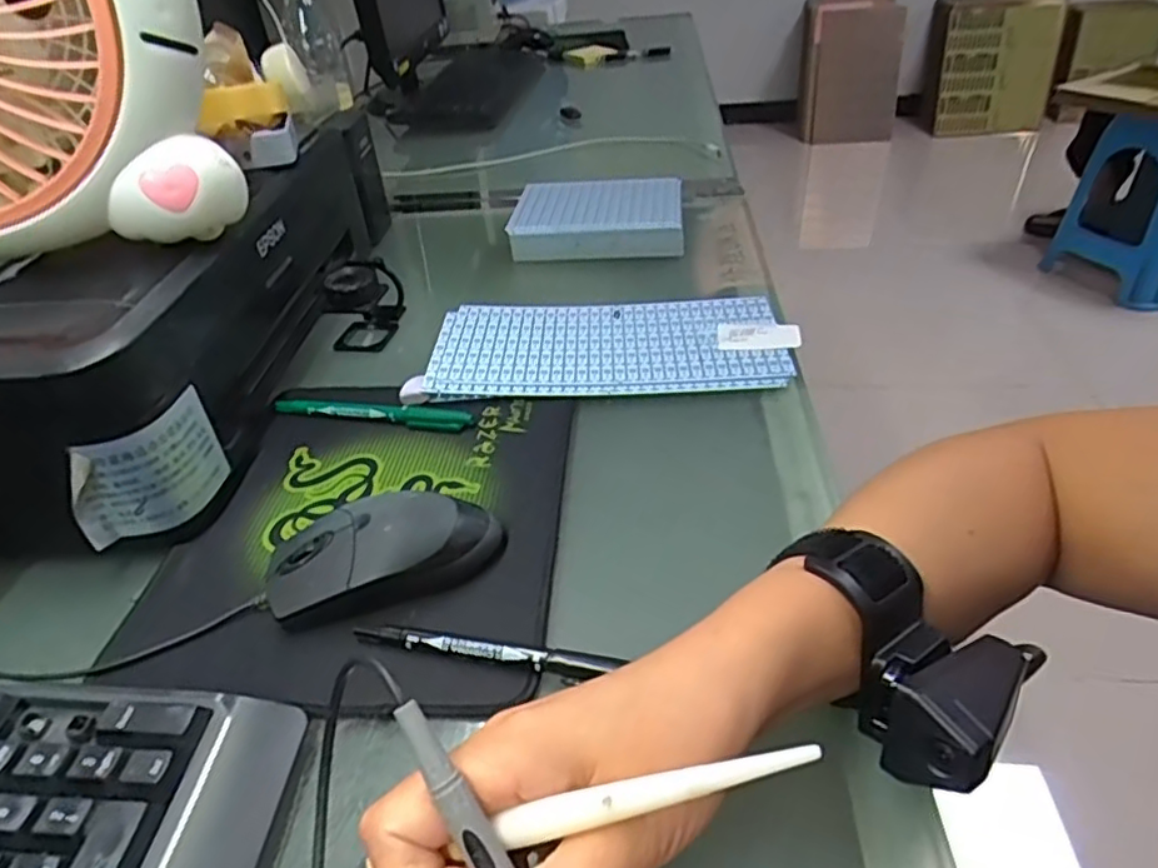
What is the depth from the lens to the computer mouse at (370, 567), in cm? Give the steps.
Edge pixels: (263, 591), (502, 524)
Real span across the line of sight ≈ 12.2 cm
Apparent span = √((502 - 263)² + (591 - 524)²) = 248 px
Focal length ≈ 740 px
Depth = focal length · real span / apparent span = 740 · 12.2 / 248 = 36.4 cm
